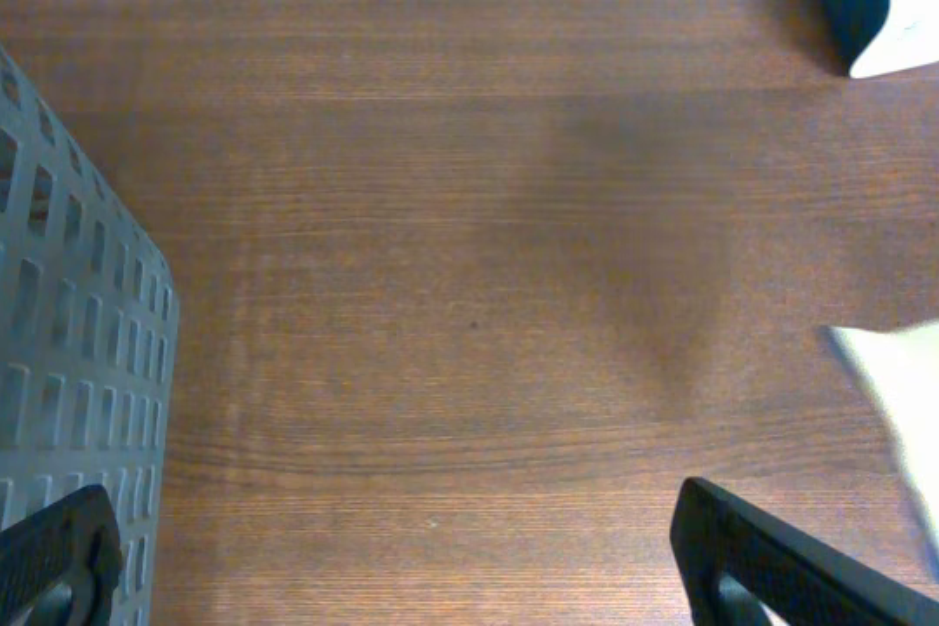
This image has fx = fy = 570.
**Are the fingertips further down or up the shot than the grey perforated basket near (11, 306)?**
The fingertips are further down in the shot.

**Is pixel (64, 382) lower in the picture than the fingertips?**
No.

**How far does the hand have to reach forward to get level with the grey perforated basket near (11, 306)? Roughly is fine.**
It's 0.10 m.

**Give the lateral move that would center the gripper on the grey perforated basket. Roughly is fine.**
I'd say 0.13 m to the left.

